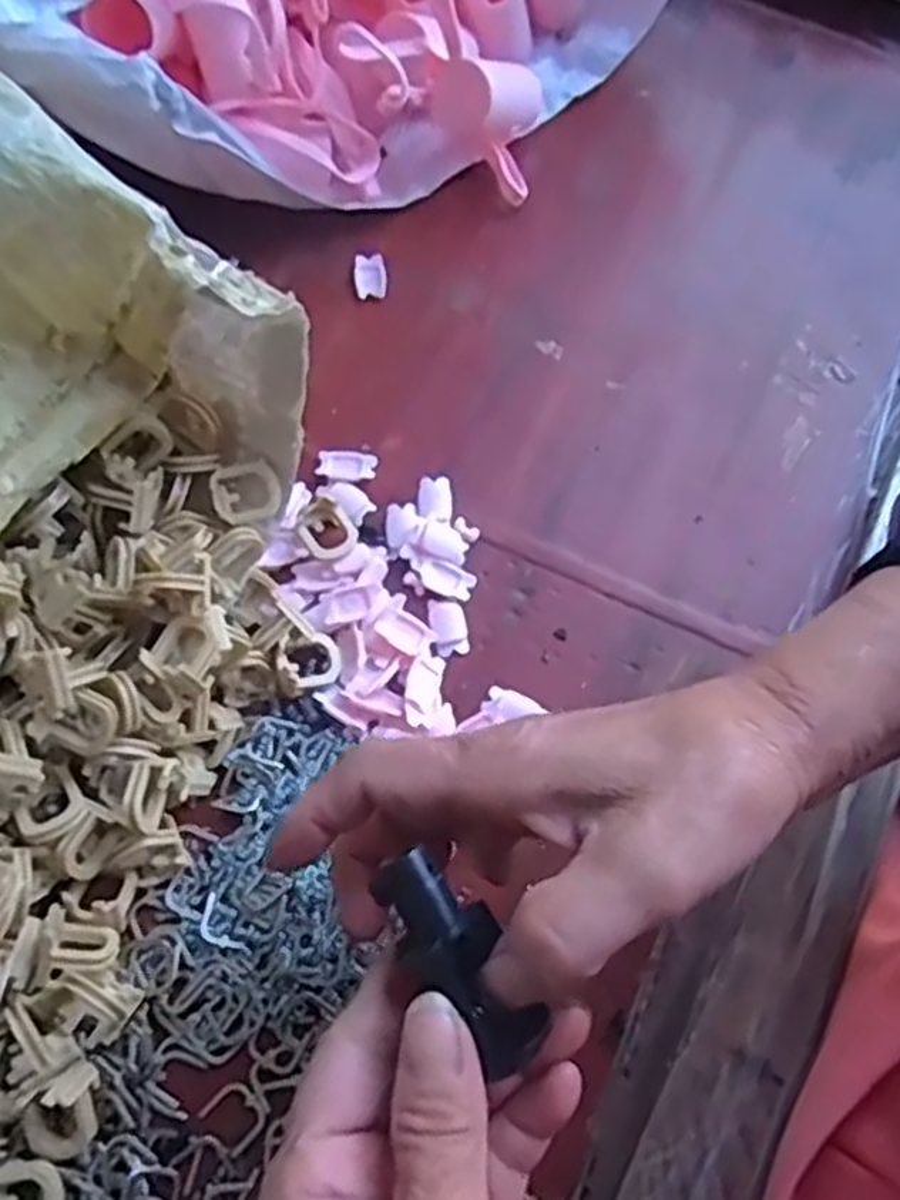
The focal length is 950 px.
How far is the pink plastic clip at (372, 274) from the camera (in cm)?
43.9
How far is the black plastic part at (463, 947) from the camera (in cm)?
22.0
